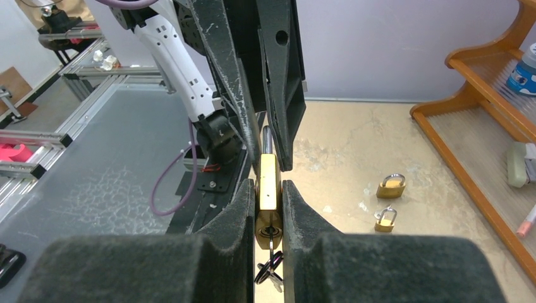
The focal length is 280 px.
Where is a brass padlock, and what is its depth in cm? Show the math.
Location: (391, 186)
Opposite edges: (378, 186), (405, 186)
Span in the image = 405 − 378 = 27 px
True span ≈ 4.8 cm
Depth = focal length × true span / span in the image = 280 × 4.8 / 27 = 49.8 cm
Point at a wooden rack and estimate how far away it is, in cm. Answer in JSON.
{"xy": [479, 107], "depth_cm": 67.5}
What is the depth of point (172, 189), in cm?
61.8
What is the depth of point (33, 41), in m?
2.46
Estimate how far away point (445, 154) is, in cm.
57.9
